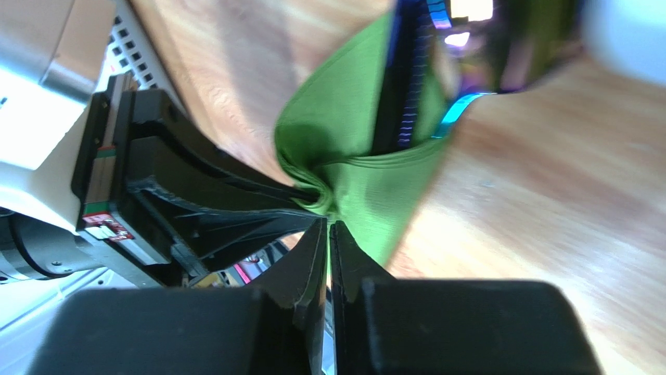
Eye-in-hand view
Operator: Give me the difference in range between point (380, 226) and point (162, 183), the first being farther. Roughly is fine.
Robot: 5 cm.
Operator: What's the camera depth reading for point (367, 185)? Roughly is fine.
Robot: 15 cm.
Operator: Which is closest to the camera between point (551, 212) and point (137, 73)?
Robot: Point (551, 212).
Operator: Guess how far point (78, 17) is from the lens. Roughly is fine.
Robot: 8 cm.
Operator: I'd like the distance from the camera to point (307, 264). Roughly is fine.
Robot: 9 cm.
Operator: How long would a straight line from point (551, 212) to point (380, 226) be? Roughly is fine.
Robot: 8 cm.
